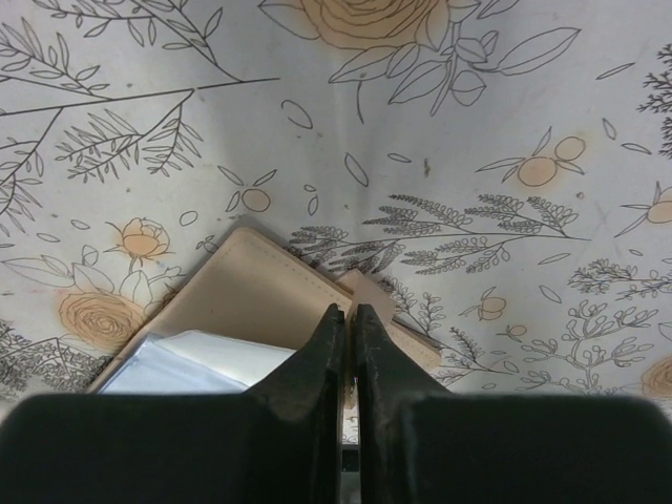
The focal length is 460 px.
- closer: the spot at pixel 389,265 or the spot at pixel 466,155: The spot at pixel 466,155
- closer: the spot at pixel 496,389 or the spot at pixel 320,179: The spot at pixel 320,179
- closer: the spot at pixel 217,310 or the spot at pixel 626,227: The spot at pixel 626,227
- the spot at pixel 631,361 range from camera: 19.6 cm
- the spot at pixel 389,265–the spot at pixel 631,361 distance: 12.5 cm
